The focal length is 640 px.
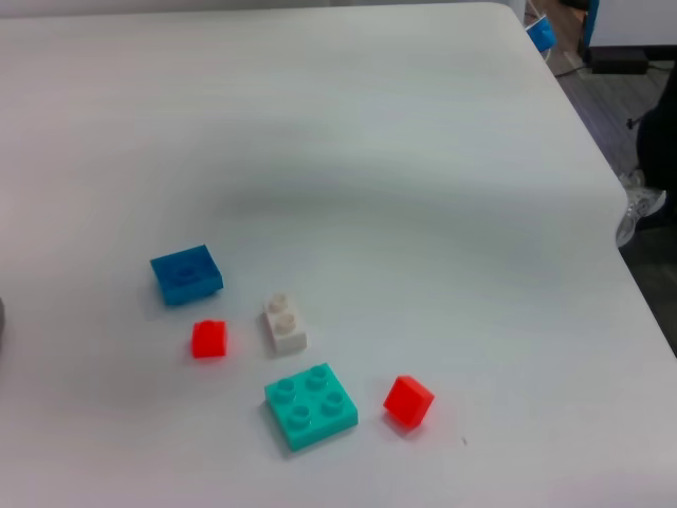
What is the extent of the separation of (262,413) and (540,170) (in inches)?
10.20

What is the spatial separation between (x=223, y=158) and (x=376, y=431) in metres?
0.260

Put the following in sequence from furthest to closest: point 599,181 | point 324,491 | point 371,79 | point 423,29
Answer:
1. point 423,29
2. point 371,79
3. point 599,181
4. point 324,491

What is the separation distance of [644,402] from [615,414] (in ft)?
0.051

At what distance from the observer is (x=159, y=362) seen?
12.42 inches

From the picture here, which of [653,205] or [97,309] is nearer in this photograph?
[97,309]

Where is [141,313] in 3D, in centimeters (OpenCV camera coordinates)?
(-10.1, 2.9, 34.3)

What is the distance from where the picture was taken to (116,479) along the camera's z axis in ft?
0.873

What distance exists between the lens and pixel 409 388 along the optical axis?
277 millimetres

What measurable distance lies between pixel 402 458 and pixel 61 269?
228 millimetres

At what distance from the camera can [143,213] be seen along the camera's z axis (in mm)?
418

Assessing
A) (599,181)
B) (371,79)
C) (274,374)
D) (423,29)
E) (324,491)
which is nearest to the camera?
(324,491)

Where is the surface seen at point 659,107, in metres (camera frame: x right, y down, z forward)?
(0.638, -0.295, 1.268)

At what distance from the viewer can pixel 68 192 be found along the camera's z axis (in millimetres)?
441

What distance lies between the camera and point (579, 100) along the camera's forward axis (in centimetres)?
203.2

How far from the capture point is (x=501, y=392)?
29.2cm

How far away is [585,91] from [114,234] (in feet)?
6.512

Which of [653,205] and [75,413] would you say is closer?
[75,413]

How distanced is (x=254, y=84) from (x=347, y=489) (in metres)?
0.402

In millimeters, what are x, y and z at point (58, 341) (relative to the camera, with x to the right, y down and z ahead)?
(-139, 42, 330)

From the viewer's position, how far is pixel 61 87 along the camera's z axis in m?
0.579

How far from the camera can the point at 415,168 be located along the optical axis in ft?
1.462

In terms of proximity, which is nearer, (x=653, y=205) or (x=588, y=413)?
(x=588, y=413)
